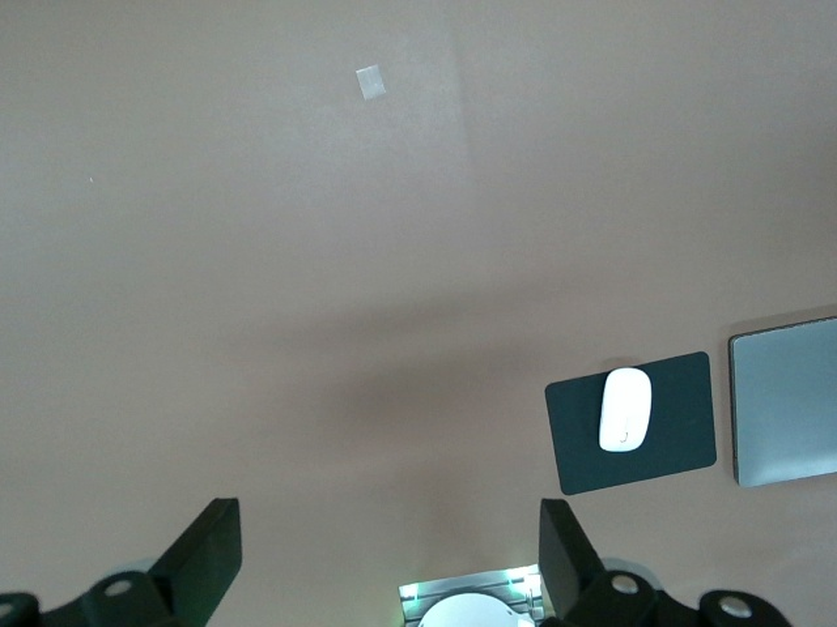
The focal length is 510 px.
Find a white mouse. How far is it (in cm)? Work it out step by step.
Position in the image: (625, 410)
Opposite edges: (622, 451), (629, 367)
Size in pixels = √((629 − 622)² + (451 − 367)²) = 84 px
True size ≈ 10.9 cm
Distance = focal length × true size / size in pixels = 510 × 10.9 / 84 = 66.2 cm
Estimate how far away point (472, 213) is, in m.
0.574
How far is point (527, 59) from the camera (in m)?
0.534
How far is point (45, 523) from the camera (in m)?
0.666
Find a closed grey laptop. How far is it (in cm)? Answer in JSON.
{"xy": [785, 397], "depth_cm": 63.0}
